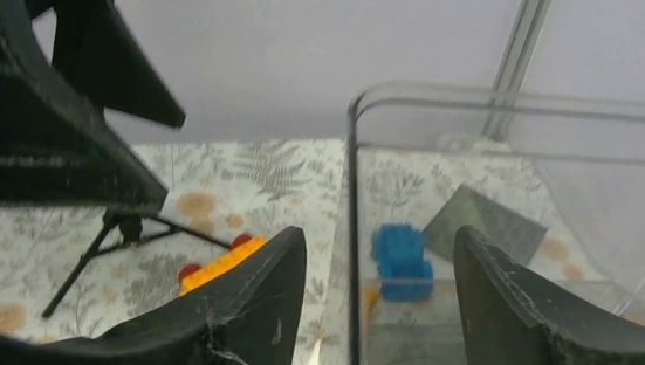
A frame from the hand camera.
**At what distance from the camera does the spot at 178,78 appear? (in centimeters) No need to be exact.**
roughly 71 cm

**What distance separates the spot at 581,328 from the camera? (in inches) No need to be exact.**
roughly 3 in

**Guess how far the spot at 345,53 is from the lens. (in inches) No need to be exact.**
roughly 28 in

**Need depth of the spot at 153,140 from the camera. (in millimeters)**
roughly 756 mm

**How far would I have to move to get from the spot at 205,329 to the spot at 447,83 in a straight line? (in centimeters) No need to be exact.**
roughly 76 cm

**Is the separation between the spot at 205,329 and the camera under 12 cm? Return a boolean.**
true

